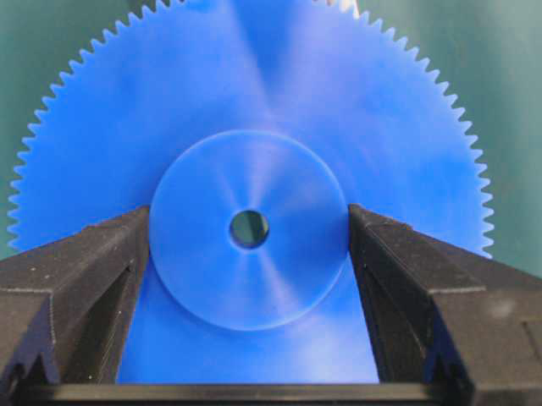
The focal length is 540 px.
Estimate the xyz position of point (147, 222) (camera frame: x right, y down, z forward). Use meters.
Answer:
(-0.035, 0.007, 0.167)

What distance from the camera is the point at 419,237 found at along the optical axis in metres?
0.128

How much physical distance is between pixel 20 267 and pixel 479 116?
0.623 ft

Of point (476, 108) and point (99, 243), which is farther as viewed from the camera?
point (476, 108)

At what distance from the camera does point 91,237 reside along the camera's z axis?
0.433 ft

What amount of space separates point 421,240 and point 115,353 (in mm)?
83

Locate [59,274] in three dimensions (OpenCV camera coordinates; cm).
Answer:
(-4.0, 1.5, 10.8)

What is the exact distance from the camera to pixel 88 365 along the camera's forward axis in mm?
125

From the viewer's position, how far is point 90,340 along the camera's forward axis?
0.427 ft

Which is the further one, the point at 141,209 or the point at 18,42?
the point at 18,42

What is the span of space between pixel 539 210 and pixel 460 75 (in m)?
0.067

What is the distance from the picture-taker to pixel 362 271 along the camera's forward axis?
145 mm

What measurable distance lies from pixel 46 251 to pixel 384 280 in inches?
3.06

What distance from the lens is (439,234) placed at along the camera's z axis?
18.5 centimetres

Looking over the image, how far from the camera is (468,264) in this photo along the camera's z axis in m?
0.108

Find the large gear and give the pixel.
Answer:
(254,169)

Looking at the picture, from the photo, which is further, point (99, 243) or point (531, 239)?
point (531, 239)

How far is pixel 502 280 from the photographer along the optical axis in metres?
0.099
